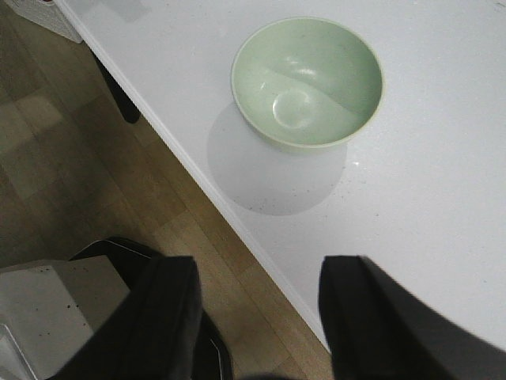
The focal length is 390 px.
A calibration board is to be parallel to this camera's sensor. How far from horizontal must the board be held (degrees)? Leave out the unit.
19
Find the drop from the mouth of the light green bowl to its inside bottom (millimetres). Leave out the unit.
54
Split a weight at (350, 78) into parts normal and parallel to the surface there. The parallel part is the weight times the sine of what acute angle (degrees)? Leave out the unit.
57
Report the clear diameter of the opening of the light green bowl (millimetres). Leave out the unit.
122
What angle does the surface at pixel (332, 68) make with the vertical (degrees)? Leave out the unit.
35
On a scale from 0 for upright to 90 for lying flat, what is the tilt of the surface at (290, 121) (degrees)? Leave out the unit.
85
